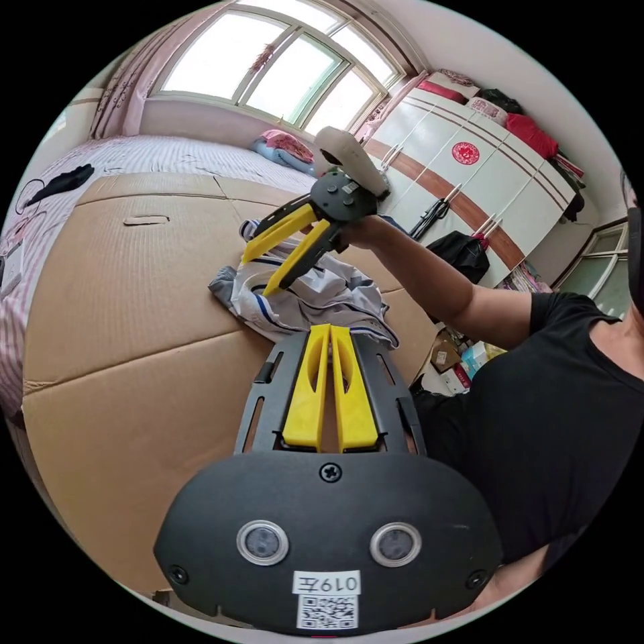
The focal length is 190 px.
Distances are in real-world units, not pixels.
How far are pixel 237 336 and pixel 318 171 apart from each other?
2.81 meters

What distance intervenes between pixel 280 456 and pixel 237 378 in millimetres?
155

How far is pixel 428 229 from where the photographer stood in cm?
160.5

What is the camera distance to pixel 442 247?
4.863 ft

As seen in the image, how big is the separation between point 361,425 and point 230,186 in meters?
0.73

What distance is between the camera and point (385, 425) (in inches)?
2.55

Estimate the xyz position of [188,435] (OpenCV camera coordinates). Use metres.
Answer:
(-0.121, 0.097, 0.125)

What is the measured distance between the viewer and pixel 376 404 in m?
0.07

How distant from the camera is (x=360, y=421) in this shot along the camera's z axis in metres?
0.07

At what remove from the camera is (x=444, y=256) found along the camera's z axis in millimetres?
1478

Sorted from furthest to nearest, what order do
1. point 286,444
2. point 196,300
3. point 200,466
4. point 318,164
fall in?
point 318,164 → point 196,300 → point 200,466 → point 286,444

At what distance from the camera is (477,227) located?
1.28 metres

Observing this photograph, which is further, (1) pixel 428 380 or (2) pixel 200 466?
(1) pixel 428 380

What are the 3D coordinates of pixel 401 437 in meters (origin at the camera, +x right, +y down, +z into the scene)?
(0.029, 0.041, 0.060)

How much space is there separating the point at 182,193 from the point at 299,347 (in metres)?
0.55

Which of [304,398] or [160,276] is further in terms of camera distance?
[160,276]

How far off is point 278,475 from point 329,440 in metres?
0.17

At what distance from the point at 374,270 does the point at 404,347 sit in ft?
0.97

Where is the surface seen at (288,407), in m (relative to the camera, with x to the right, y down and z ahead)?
(-0.015, 0.033, 0.073)

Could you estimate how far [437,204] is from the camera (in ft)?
4.69

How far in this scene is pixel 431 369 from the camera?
5.598 feet

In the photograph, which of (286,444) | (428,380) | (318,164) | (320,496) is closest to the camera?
(320,496)

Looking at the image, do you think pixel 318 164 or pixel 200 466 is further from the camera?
pixel 318 164
